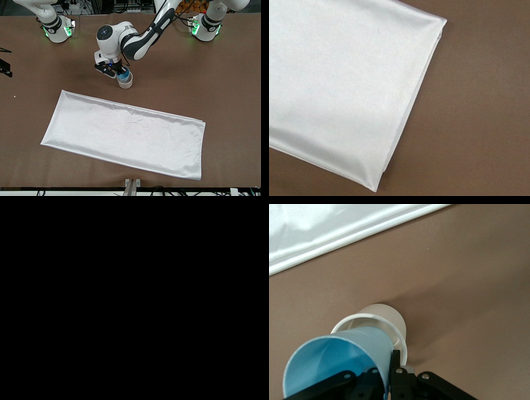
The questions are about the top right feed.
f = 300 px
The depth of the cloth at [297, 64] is 59.0 centimetres.
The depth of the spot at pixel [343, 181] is 58.8 centimetres.
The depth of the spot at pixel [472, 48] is 57.0 centimetres.
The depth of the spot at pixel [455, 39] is 57.2 centimetres.
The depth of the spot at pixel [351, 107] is 58.2 centimetres.
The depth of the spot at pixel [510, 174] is 56.4 centimetres.
